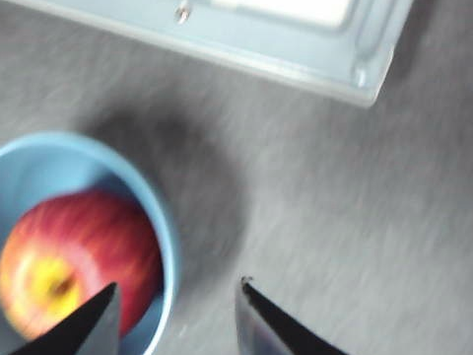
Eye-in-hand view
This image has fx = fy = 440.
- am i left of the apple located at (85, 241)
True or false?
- false
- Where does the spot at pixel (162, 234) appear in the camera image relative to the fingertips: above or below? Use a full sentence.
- The spot at pixel (162, 234) appears above the fingertips in the camera image.
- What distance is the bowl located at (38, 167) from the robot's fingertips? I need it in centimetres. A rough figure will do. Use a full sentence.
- The separation between the fingertips and the bowl located at (38, 167) measures 14 centimetres.
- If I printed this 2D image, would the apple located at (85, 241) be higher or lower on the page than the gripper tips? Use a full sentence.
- In the 2D image, the apple located at (85, 241) appears higher than the gripper tips.
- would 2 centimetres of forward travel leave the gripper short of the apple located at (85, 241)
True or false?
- true
